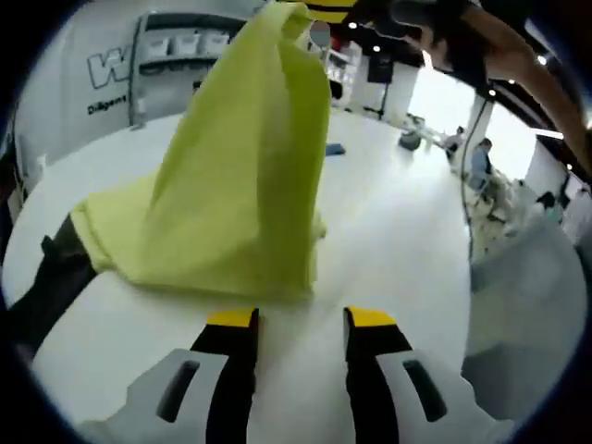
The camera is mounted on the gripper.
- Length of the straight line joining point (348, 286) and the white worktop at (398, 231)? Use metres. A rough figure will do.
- 0.12 metres
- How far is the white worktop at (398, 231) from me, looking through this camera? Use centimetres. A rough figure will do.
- 24 centimetres
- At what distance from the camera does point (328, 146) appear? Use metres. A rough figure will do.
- 0.45 metres
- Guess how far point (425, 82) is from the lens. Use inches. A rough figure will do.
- 133 inches
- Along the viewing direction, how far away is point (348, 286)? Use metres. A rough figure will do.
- 0.16 metres
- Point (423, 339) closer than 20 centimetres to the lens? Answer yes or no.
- yes
